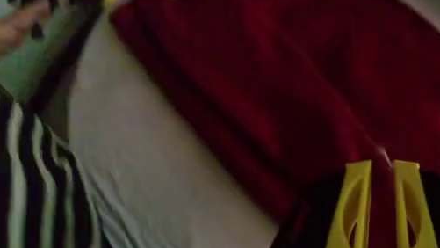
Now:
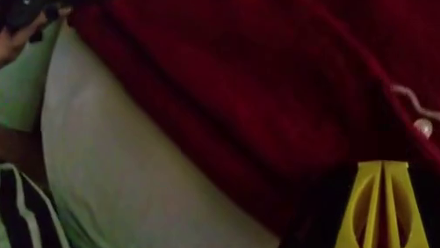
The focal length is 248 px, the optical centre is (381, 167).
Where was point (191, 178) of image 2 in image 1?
[210, 172]
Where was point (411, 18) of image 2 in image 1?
[373, 83]
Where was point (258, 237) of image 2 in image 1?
[252, 216]
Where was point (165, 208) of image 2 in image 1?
[185, 190]
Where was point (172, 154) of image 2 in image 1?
[197, 153]
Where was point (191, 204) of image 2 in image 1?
[206, 189]
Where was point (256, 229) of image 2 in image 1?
[252, 211]
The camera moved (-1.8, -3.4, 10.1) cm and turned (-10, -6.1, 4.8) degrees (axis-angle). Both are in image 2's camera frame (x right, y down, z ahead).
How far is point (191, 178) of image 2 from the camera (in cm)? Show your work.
Same point in image 1: (210, 172)
Lens distortion: too large to triangulate
Depth by eye: about 16.8 cm
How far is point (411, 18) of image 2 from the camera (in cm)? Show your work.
Same point in image 1: (373, 83)
Lens distortion: too large to triangulate
Depth by eye: about 21.4 cm
